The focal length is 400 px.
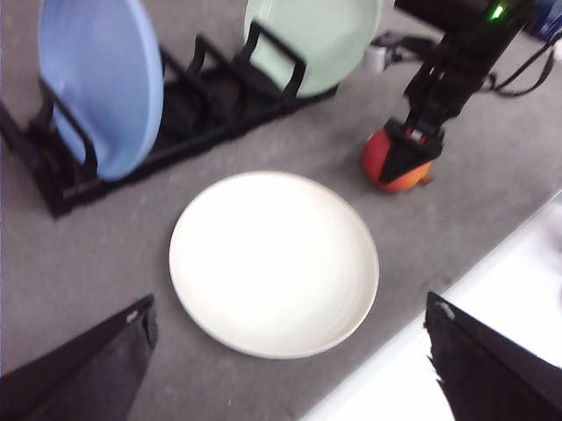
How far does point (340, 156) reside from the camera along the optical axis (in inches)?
20.65

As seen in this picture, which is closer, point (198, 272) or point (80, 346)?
point (80, 346)

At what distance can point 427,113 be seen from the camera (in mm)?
409

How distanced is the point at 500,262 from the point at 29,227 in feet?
1.68

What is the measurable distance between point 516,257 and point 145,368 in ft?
1.61

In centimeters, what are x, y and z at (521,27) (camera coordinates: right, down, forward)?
(19.8, -15.8, 34.7)

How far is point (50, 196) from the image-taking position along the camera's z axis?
37.1cm

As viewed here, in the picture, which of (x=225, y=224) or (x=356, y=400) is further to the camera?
(x=225, y=224)

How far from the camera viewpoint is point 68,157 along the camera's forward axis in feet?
1.33

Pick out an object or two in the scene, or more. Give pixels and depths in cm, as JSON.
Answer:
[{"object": "pomegranate", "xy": [375, 156], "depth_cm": 47.2}, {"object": "white plate", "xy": [271, 263], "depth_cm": 40.8}]

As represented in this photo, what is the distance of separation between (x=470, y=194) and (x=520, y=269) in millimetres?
112

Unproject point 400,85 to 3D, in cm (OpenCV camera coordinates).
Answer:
(17.5, -20.1, 64.5)

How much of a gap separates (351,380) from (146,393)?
0.18m

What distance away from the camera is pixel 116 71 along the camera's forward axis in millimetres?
385

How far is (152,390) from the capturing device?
32.6 centimetres

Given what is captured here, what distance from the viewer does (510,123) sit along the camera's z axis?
0.64 meters

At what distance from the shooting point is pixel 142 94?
346 millimetres

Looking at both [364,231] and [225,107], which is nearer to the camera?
[364,231]
